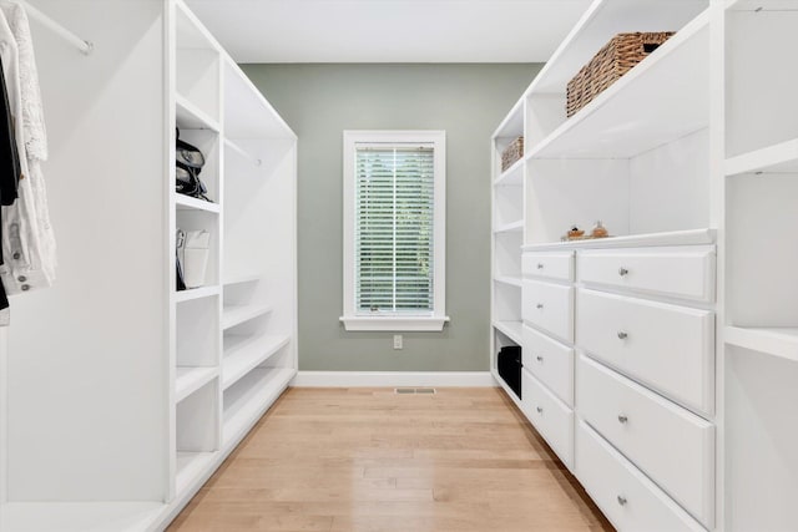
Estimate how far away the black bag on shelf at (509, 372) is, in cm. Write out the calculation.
Edges: (518, 345), (518, 399)
Actual size ≈ 36.8 cm
Size in the image = 399 - 345 = 54 px
Focal length ≈ 440 px
Distance = focal length * actual size / size in the image = 440 * 36.8 / 54 = 299.9 cm
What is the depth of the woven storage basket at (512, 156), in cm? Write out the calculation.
Edges: (522, 136), (502, 171)
Actual size ≈ 28.6 cm
Size in the image = sqrt((522 - 502)^2 + (171 - 136)^2) = 40 px
Distance = focal length * actual size / size in the image = 440 * 28.6 / 40 = 314.6 cm
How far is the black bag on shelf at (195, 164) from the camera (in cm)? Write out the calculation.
Edges: (179, 128), (187, 195)
Actual size ≈ 30.7 cm
Size in the image = sqrt((187 - 179)^2 + (195 - 128)^2) = 67 px
Distance = focal length * actual size / size in the image = 440 * 30.7 / 67 = 201.6 cm
